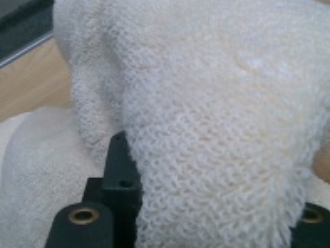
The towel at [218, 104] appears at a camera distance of seventy-eight millimetres.
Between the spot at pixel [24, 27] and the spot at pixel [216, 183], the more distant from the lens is the spot at pixel [24, 27].
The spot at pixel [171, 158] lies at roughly seventy-seven millimetres from the camera.
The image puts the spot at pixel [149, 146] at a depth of eighty-one millimetres.
